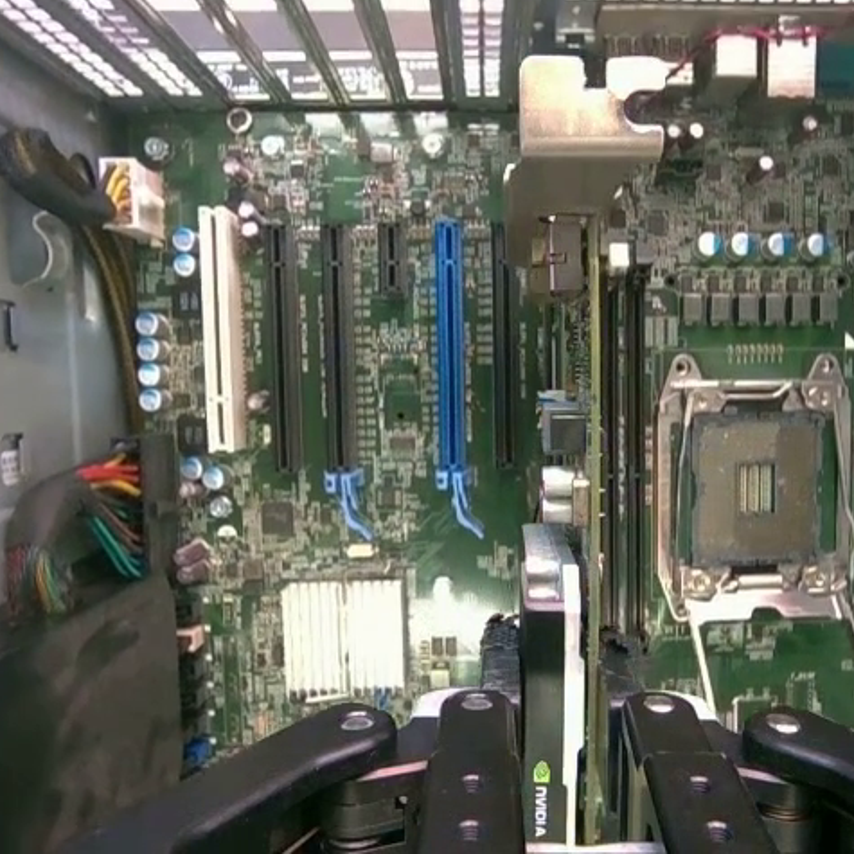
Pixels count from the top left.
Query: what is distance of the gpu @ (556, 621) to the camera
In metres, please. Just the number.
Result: 0.128
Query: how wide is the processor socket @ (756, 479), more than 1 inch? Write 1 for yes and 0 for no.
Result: 1
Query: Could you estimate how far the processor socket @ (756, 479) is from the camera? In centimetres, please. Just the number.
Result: 27.2
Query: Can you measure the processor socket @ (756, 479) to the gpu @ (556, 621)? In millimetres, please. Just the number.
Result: 167
